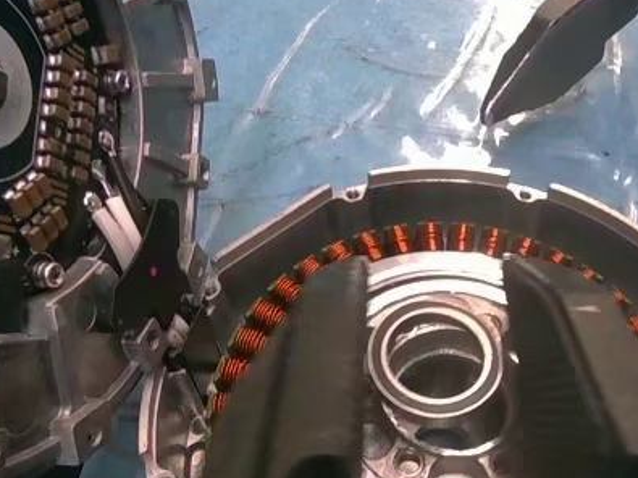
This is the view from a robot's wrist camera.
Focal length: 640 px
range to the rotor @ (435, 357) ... 10 cm
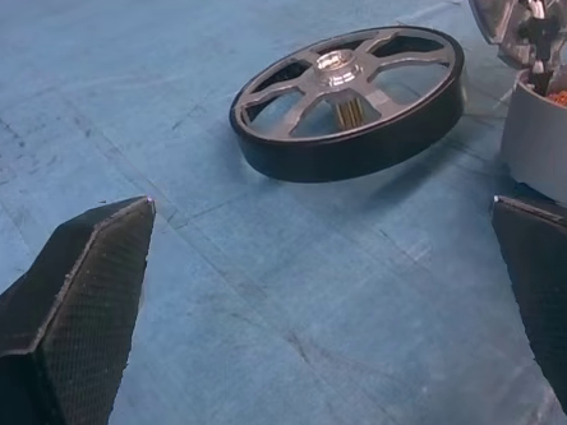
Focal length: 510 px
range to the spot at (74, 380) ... 7 cm
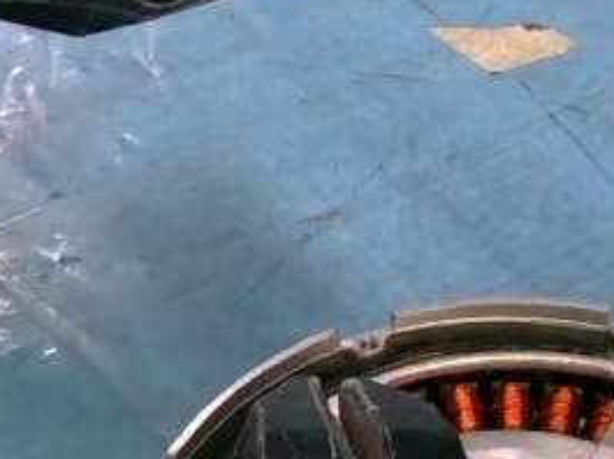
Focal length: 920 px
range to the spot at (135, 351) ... 17 cm
